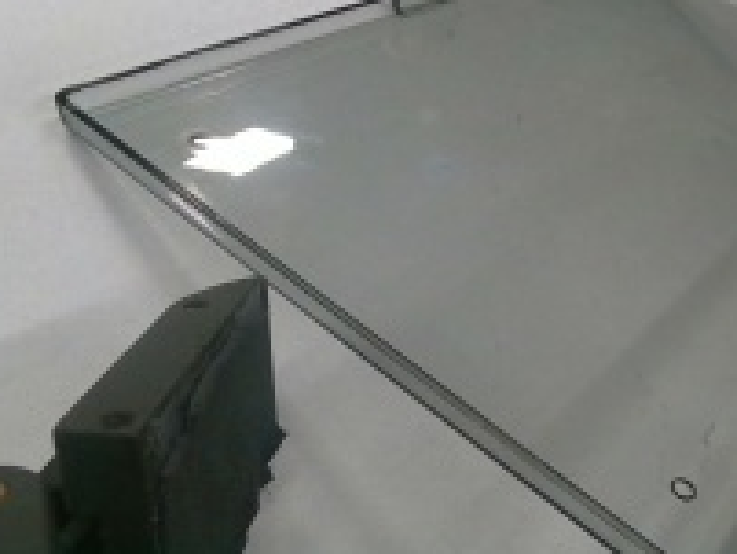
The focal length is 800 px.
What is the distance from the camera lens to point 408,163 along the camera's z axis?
15.8 centimetres

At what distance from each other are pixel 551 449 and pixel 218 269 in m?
0.062

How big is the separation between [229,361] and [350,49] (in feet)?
0.356

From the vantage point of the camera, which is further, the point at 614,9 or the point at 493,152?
the point at 614,9

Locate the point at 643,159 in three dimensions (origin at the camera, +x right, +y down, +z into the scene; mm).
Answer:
(66, -28, 187)

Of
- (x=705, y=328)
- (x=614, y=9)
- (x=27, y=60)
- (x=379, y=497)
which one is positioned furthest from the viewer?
(x=614, y=9)

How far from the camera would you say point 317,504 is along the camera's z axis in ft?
0.368

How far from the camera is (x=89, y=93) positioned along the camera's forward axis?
0.458 ft

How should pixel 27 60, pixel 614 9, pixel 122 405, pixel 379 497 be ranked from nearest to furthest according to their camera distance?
pixel 122 405, pixel 379 497, pixel 27 60, pixel 614 9

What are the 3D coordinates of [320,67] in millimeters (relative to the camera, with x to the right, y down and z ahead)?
(-9, -42, 164)

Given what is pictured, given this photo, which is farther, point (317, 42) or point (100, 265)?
point (317, 42)

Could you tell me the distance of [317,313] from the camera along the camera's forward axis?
0.129 m

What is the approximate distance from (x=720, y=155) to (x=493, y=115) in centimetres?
6.8

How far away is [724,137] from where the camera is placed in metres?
0.206

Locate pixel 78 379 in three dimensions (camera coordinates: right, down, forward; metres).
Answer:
(-0.039, 0.014, 0.111)

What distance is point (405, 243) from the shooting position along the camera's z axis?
0.478 feet

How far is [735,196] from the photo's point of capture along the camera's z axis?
19.2 centimetres

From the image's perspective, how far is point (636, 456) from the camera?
5.35 inches

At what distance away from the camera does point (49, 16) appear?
14.6cm

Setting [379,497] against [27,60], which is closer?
[379,497]

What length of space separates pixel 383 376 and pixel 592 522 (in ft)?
0.137

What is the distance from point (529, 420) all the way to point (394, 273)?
3.5cm

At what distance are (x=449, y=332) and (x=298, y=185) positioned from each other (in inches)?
1.47
